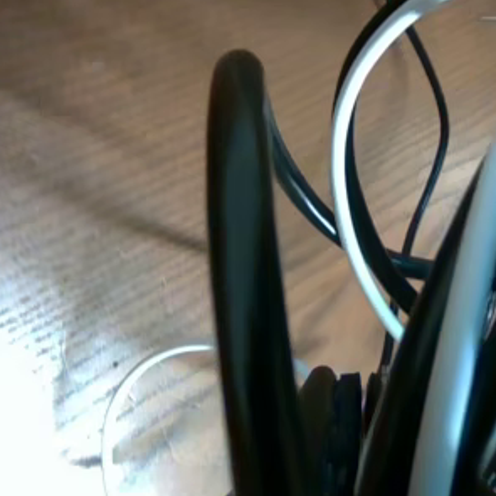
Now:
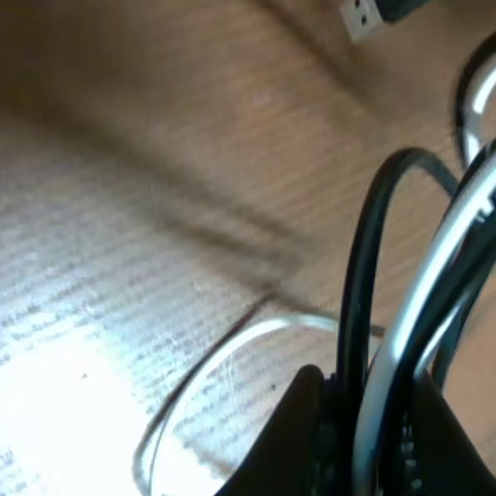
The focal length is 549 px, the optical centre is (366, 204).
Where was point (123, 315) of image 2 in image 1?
out of view
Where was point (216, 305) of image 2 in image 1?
[46, 281]
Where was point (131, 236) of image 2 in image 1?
out of view
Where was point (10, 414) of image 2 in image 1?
out of view
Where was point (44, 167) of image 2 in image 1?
out of view
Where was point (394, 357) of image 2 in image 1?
moved
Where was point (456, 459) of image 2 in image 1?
on the gripper
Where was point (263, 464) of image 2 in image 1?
on the gripper
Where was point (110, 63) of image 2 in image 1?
out of view
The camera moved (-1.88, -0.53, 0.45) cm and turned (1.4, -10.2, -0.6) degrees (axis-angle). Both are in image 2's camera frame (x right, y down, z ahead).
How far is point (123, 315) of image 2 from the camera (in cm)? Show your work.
In image 1: out of view, so can't triangulate
Estimated depth ≈ 15.6 cm
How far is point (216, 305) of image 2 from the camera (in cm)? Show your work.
In image 1: (46, 281)
Lens distortion: small
With the camera's turn undone = (46, 281) rotated by (-1.4, 10.2, 0.6) degrees = (164, 285)
Parallax in x = 164 - 216 = -52 px
Pixels from centre = 164 - 366 = -202 px
Depth = (focal length × move right - pixels from centre × move ahead) / parallax = (549 × (-1.88) - (-202) × 0.45) / (-52) = (-1032.12 - (-90.9)) / (-52) = -941.22 / (-52) = 18.1 cm
